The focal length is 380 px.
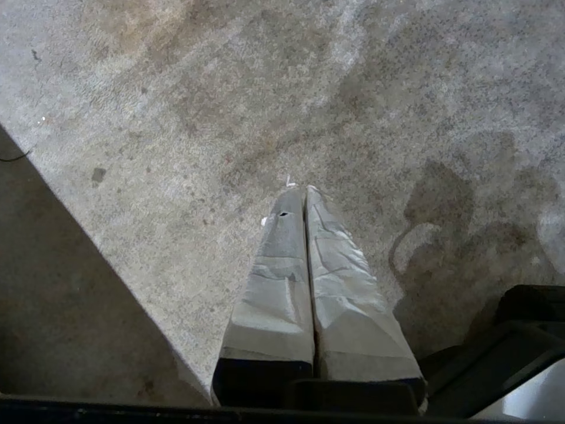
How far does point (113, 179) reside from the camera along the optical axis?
1.794 feet

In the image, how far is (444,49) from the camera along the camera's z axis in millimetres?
541

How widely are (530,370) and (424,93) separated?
37.4 centimetres

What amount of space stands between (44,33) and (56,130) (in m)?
0.140

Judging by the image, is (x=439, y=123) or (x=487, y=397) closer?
(x=487, y=397)

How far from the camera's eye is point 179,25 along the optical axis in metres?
0.537

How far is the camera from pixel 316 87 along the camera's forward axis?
0.543m

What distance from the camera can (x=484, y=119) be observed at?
547mm

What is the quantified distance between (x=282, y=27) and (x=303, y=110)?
0.119 meters

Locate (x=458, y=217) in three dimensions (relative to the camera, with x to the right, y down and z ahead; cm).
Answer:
(25.0, 0.8, 55.5)

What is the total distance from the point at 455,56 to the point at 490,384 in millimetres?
425

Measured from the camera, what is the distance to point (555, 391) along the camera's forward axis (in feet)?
1.021

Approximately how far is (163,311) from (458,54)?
56.1cm

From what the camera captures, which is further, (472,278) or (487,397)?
(472,278)

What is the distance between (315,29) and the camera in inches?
21.20

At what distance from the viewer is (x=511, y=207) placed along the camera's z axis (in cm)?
55.5

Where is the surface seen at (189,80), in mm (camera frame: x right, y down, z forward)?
(-134, -188, 541)

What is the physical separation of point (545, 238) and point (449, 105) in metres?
0.235

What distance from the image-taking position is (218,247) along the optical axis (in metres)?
0.553

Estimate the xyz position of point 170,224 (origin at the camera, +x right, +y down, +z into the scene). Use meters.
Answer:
(-0.166, 0.019, 0.551)

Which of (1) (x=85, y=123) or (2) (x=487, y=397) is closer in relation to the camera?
(2) (x=487, y=397)
